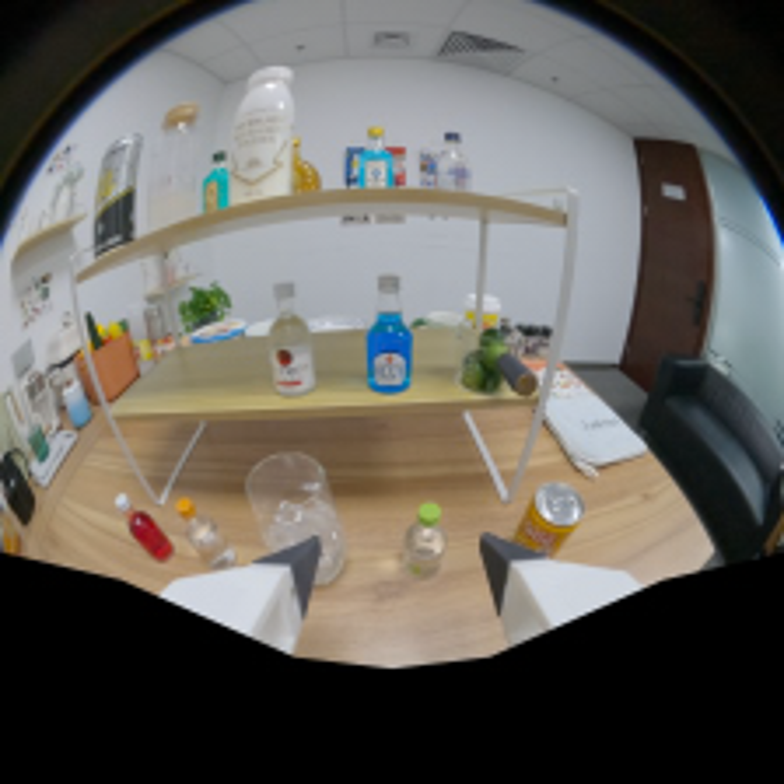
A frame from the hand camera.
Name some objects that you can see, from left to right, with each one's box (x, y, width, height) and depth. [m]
- two-tier wooden shelf: [74, 189, 504, 315], 0.297 m
- bottle with orange cap: [175, 497, 63, 73], 0.233 m
- blue liquor bottle: [203, 150, 28, 64], 0.238 m
- clear plastic pitcher: [245, 452, 101, 132], 0.259 m
- white bottle: [270, 284, 45, 112], 0.237 m
- clear liquor bottle: [357, 126, 39, 63], 0.248 m
- clear liquor bottle: [368, 276, 45, 116], 0.246 m
- bottle with green cap: [402, 504, 46, 74], 0.235 m
- white bottle: [438, 133, 34, 59], 0.255 m
- yellow beverage can: [514, 483, 70, 73], 0.225 m

